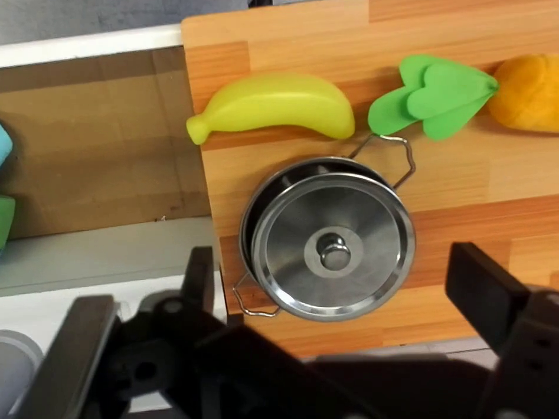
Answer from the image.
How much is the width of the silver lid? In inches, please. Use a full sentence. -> The width of the silver lid is 3.8 inches.
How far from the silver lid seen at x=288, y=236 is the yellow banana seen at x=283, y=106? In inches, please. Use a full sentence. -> Taking depth into account, the yellow banana and the silver lid are 3.0 inches apart.
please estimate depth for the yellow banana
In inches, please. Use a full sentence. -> The range from the camera to the yellow banana is 9.5 inches.
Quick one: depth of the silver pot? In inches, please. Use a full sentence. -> The silver pot is at a depth of 10.5 inches.
